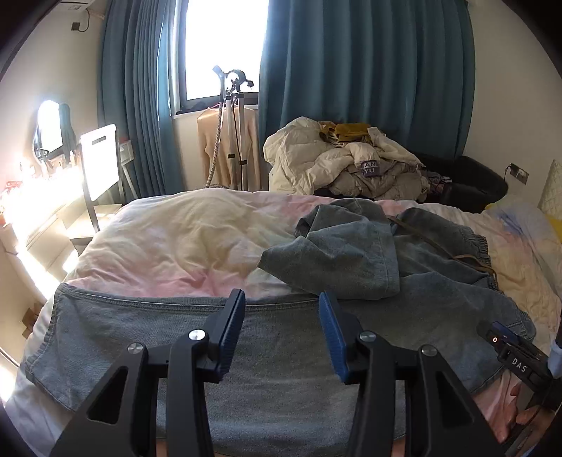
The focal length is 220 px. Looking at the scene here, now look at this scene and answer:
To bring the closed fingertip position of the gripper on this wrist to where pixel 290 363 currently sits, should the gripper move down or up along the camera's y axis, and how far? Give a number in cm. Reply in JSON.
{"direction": "down", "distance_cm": 11.8}

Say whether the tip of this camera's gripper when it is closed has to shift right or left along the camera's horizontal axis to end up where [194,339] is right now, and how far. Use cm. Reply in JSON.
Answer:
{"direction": "left", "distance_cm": 3.3}

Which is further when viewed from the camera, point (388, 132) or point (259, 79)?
point (388, 132)

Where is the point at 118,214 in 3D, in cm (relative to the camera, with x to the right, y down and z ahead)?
(-45.8, -7.4, 48.2)

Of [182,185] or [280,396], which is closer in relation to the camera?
[280,396]

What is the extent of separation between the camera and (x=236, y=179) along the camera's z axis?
4.779ft

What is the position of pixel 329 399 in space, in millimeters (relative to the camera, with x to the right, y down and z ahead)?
(58, 186, 196)

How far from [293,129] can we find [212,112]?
564mm

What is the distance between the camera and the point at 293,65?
1.02 metres

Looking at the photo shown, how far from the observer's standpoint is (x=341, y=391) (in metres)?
0.20

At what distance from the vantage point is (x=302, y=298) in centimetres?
31.1

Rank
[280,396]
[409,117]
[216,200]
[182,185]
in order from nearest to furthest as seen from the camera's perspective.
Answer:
[280,396], [216,200], [409,117], [182,185]

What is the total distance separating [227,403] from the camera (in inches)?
7.30

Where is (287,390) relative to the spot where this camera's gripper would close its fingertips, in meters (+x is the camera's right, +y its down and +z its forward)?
(0.009, 0.140, 0.076)

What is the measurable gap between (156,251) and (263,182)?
4.184ft

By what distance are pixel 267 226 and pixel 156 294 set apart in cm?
26.3

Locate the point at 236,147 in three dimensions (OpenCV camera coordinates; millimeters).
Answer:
(-292, -613, 1315)

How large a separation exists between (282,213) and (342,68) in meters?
1.26

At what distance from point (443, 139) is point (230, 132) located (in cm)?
168.4

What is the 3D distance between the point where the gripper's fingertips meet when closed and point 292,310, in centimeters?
17.8

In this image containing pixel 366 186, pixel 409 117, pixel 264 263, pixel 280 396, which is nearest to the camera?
pixel 280 396

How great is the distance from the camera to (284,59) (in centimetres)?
101.1

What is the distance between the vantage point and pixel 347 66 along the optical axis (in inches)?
39.77

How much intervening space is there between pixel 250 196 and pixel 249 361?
398mm

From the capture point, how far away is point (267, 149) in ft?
3.58

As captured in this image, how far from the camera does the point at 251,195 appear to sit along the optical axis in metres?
0.54

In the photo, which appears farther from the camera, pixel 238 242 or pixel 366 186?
pixel 366 186
